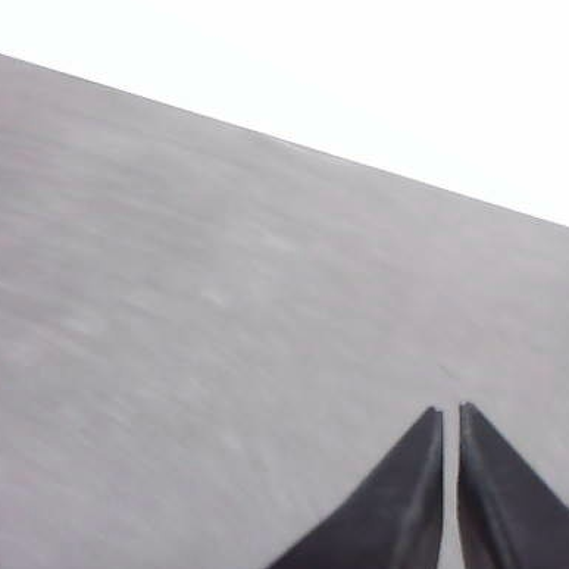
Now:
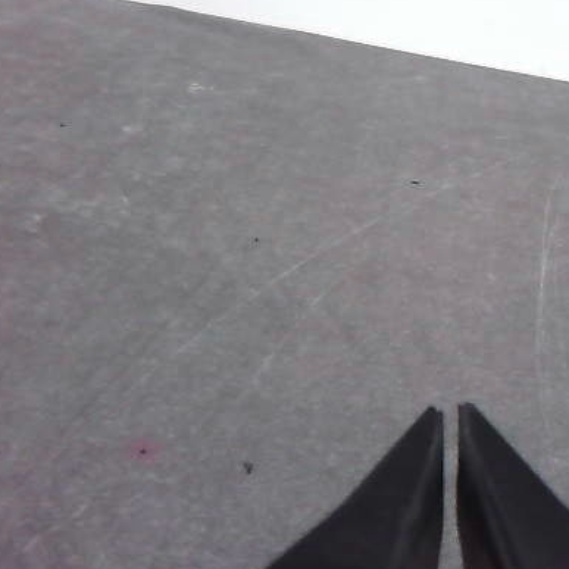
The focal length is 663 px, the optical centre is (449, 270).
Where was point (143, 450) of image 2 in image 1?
out of view
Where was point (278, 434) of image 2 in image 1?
out of view
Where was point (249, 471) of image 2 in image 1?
out of view
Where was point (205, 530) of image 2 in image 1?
out of view
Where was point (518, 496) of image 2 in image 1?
on the gripper
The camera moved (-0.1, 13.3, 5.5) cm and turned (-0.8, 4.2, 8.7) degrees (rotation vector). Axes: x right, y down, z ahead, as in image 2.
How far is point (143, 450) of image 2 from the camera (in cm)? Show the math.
Same point in image 1: out of view, so can't triangulate
Depth by eye ≈ 23.9 cm
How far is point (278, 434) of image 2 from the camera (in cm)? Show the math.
Same point in image 1: out of view, so can't triangulate
Depth by eye ≈ 25.6 cm
